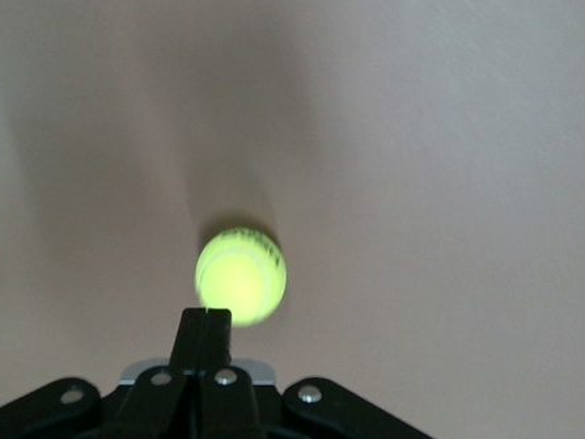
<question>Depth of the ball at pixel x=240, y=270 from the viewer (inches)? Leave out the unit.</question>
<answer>13.3</answer>
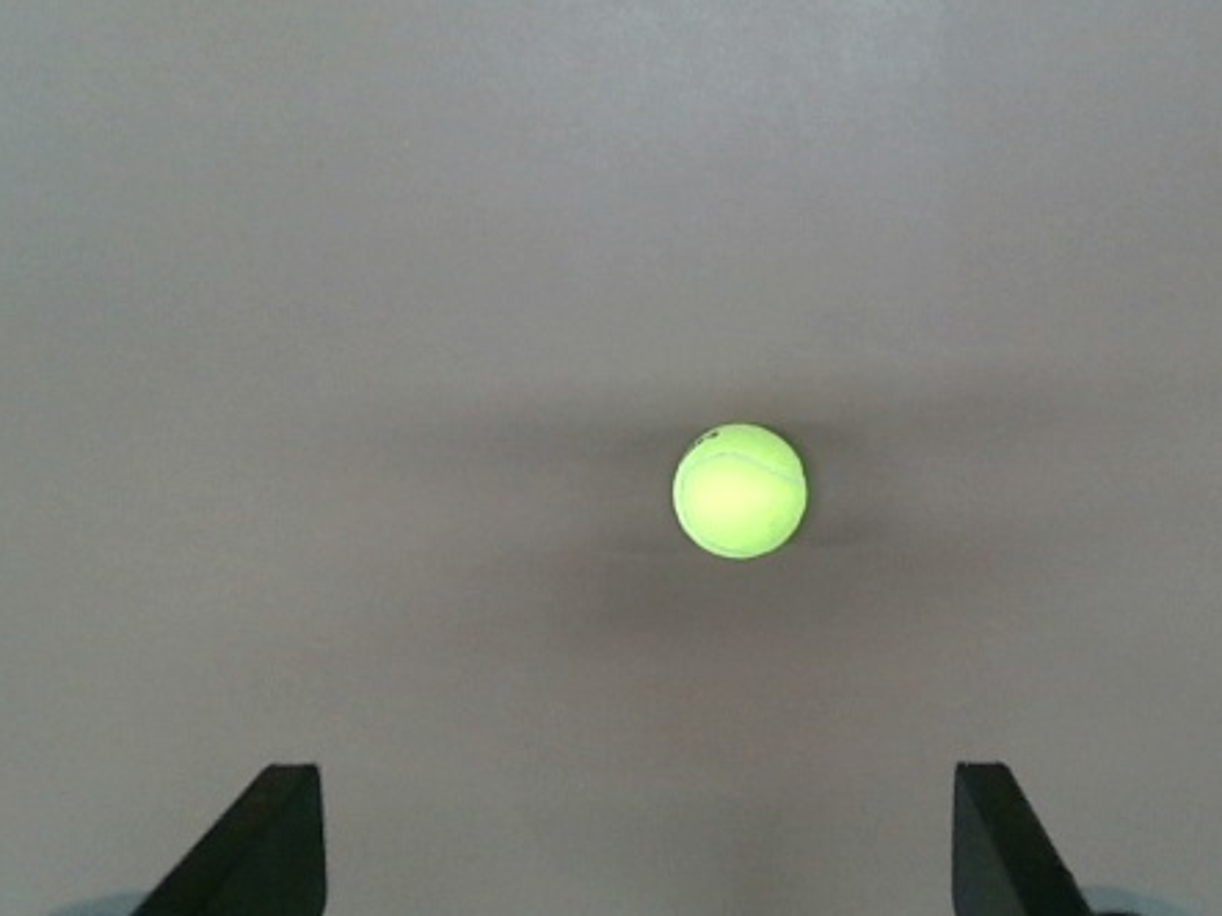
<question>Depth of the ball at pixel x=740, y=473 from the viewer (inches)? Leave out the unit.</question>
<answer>19.9</answer>
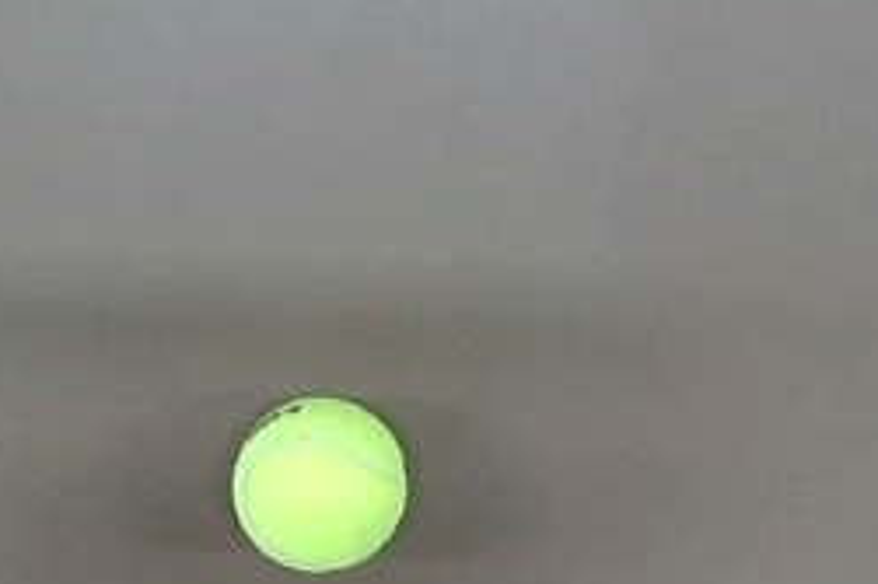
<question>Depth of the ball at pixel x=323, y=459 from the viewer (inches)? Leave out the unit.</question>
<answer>19.4</answer>
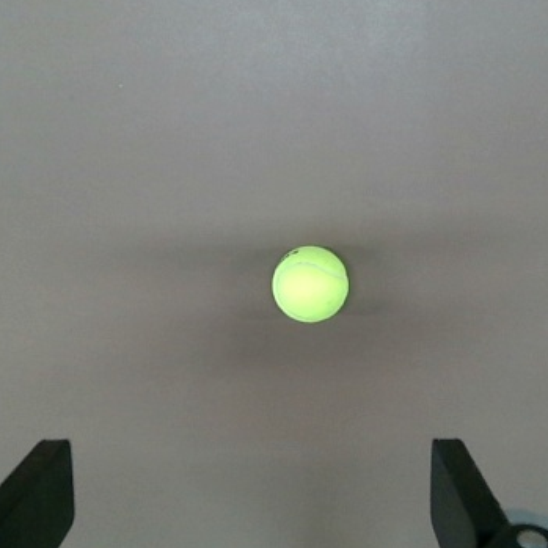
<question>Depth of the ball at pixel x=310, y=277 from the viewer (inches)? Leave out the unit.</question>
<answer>19.8</answer>
